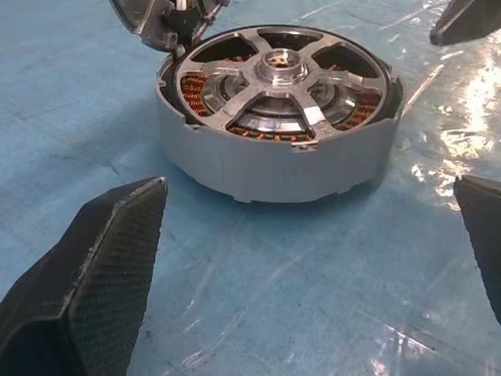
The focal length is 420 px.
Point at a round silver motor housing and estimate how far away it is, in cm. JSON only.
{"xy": [246, 168], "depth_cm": 12.8}
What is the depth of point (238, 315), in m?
0.116
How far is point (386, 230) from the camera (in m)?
0.146
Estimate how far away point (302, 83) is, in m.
0.150
